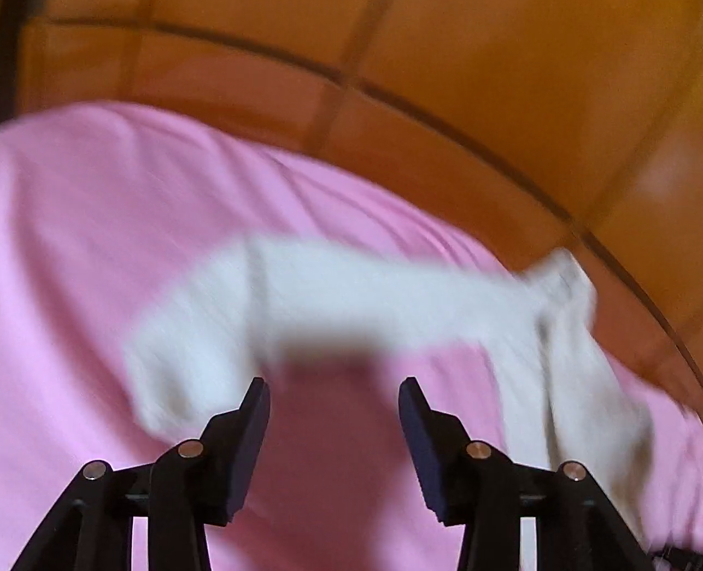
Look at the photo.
Compute the depth of pixel [412, 356] in camera coordinates.
[A] 7 in
[B] 18 in
[C] 11 in
=> [C] 11 in
Find the distance between pixel [486, 159] and the camera.
[A] 28 in
[B] 16 in
[C] 9 in
=> [B] 16 in
Let me know the depth of pixel [296, 437].
[A] 3 in
[B] 8 in
[C] 5 in
=> [B] 8 in
Between pixel [338, 276] and pixel [146, 315], which is at greater depth?
[A] pixel [146, 315]
[B] pixel [338, 276]
=> [B] pixel [338, 276]
